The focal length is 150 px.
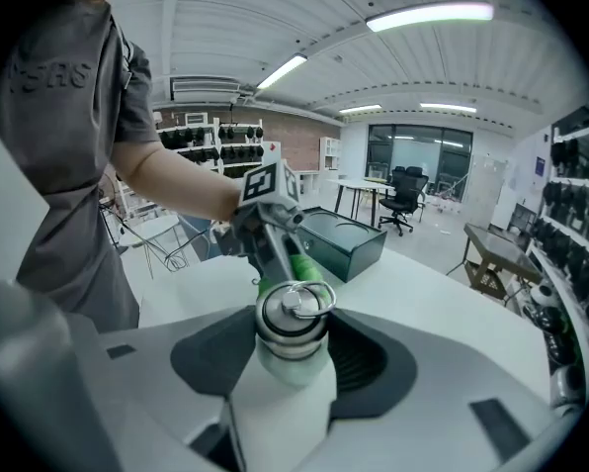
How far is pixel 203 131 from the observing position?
2.312 metres

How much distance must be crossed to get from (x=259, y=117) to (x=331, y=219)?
4.420 m

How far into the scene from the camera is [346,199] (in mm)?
3887

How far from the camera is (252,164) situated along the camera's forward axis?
125.71 inches

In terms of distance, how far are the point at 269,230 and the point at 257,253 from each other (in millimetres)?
34

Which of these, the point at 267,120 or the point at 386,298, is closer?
the point at 386,298

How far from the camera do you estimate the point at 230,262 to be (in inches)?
14.37

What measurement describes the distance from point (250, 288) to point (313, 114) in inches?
212.56

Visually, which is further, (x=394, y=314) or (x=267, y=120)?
(x=267, y=120)

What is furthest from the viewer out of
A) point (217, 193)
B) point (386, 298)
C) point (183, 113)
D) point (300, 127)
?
point (300, 127)

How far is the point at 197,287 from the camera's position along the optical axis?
11.25 inches

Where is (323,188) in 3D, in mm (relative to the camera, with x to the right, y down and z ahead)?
(1009, -1637, 4968)

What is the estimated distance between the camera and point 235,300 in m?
0.266

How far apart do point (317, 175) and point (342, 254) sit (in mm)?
5207

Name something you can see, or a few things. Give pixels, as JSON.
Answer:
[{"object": "drink container", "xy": [291, 363]}]

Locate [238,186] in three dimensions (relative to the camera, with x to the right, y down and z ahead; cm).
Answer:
(-9.2, -8.1, 23.0)

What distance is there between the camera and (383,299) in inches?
10.00

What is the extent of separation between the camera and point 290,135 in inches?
160.45
